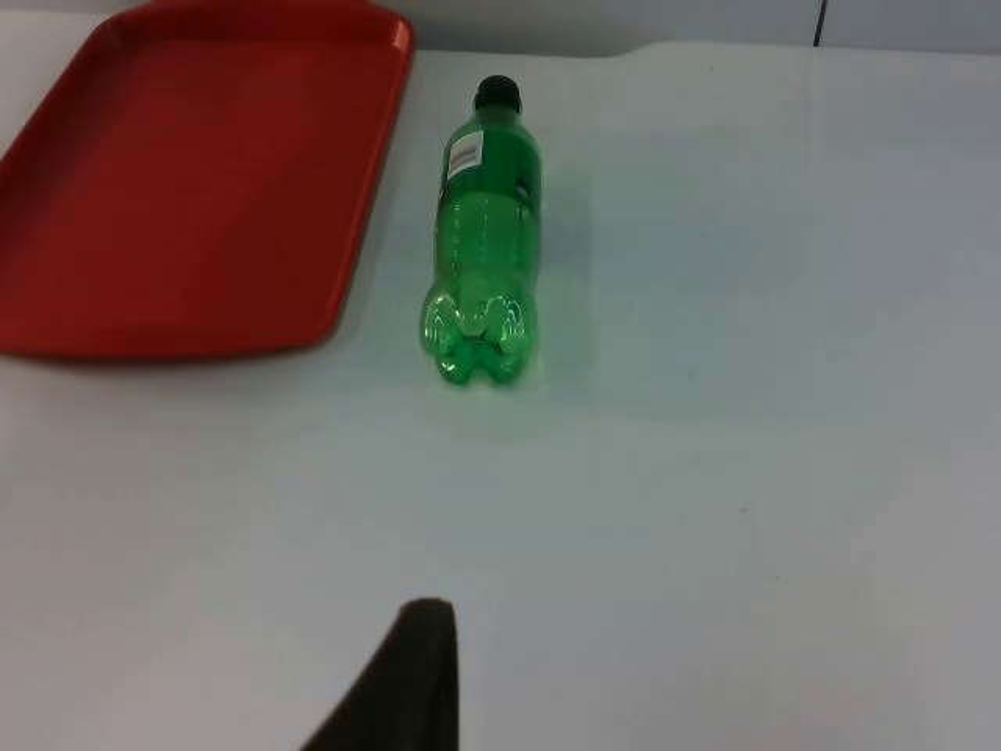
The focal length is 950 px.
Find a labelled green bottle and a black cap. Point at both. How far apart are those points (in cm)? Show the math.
Labelled green bottle: at (477, 316), depth ≈ 48.0 cm
Black cap: at (498, 93), depth ≈ 61.3 cm
Offset in the image plane ≈ 15.6 cm
Depth offset = 61.3 - 48.0 = 13.3 cm
Total distance = √(offset in the image plane² + depth offset²) = √(15.6² + 13.3²) = 20.5 cm
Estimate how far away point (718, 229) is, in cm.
58.1
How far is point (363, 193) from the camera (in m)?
0.610
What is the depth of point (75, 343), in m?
0.533
